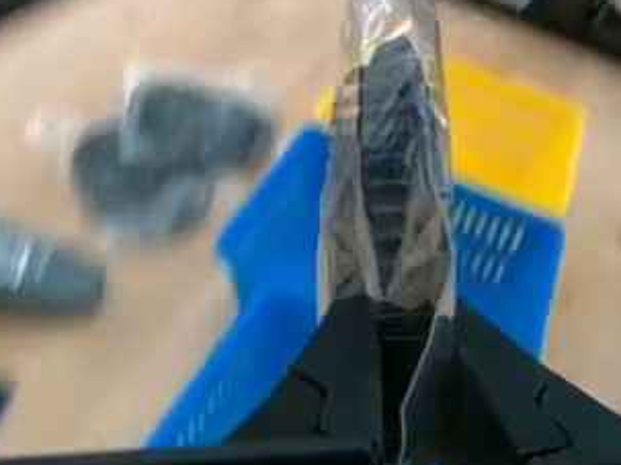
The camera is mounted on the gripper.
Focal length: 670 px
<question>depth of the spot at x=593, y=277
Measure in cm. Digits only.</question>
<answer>40.3</answer>
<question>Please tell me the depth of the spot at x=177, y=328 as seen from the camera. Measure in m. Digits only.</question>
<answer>0.342</answer>
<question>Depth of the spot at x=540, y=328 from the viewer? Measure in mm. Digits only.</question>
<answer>302</answer>
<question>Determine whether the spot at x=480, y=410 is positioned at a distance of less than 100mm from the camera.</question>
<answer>yep</answer>
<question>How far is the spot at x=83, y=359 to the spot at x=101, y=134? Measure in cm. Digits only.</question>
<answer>14.8</answer>
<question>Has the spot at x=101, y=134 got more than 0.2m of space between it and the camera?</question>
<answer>yep</answer>
